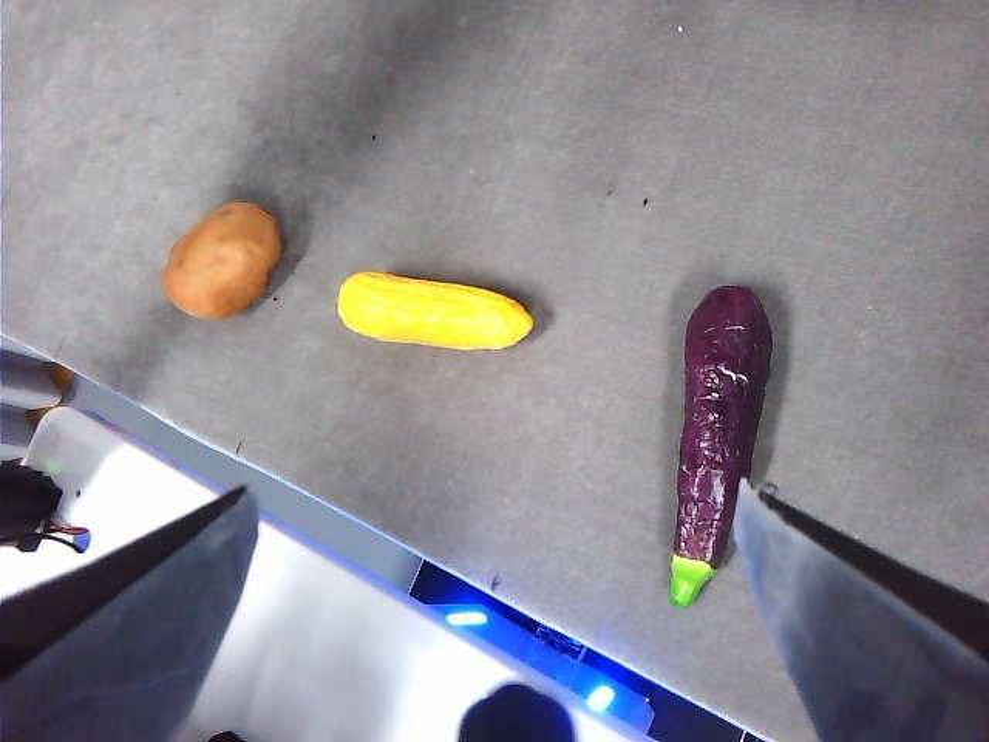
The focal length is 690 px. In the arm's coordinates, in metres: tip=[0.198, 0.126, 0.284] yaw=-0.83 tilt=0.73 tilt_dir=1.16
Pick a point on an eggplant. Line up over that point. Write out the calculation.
Eggplant: pixel (720, 418)
Spot straight below the gripper: (668, 549)
Gap right in the image ≈ 0.032 m
Gap up in the image ≈ 0.063 m
Image right, in the arm's axes = (cos(yaw), sin(yaw)) = (cos(-0.83), sin(-0.83)) = (0.675, -0.738)
Image up, in the arm's axes = (-sin(yaw), cos(yaw)) = (0.738, 0.675)
Move = gap right × image right + gap up × image up = 0.032 × (0.675, -0.738) + 0.063 × (0.738, 0.675) = (0.068, 0.019) m
New position = tip + move = (0.198, 0.126) + (0.068, 0.019) = (0.266, 0.145) m
Distance to move = √(0.068² + 0.019²) = 0.071 m
Lined up before the move (within 0.02 m)? 0.071 ≥ 0.02, so no
